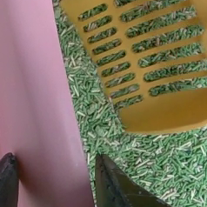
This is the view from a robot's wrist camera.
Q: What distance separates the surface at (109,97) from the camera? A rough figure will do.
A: 25 cm
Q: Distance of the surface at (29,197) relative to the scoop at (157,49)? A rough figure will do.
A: 14 cm
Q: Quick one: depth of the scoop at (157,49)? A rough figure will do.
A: 24 cm
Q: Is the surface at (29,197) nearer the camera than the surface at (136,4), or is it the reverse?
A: the surface at (29,197)
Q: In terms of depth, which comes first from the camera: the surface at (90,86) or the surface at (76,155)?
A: the surface at (76,155)
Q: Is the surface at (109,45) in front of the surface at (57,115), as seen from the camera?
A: no
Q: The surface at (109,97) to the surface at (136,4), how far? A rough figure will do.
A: 7 cm
